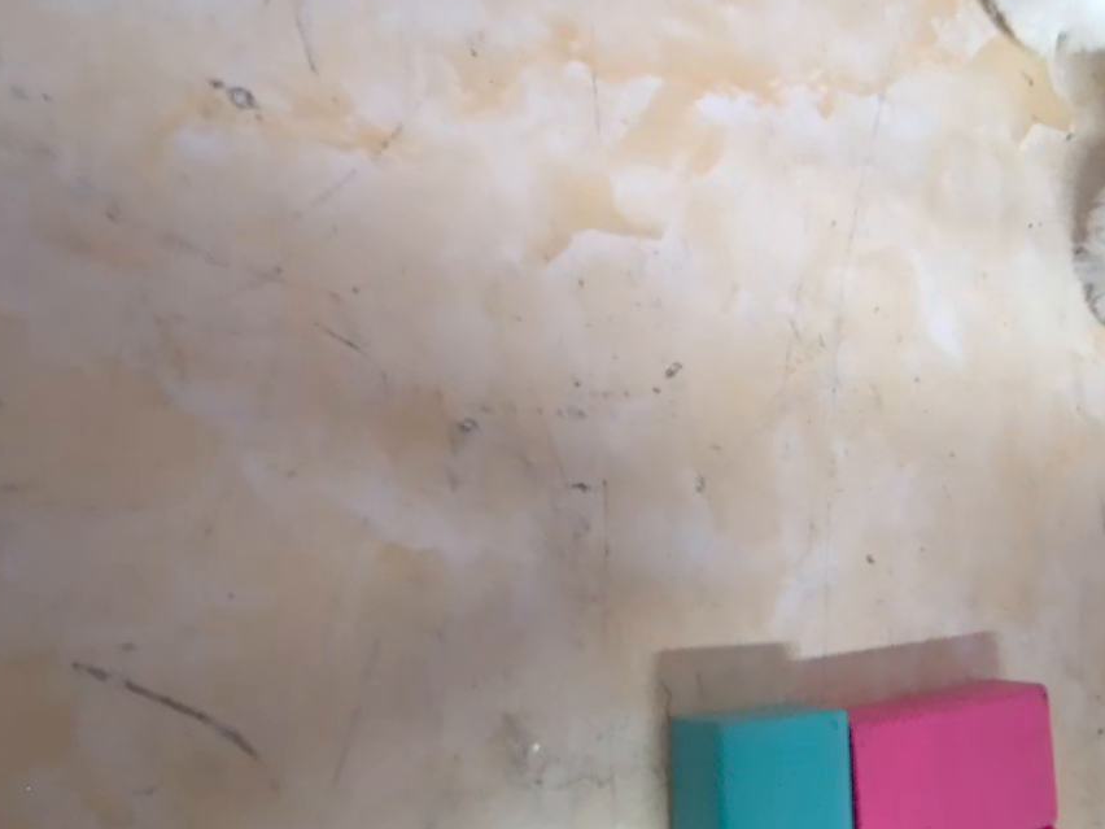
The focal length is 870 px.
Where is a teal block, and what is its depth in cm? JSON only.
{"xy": [759, 769], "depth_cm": 14.1}
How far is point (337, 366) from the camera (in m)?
0.123
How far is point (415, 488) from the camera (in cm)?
12.8
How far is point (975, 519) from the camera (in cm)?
20.1
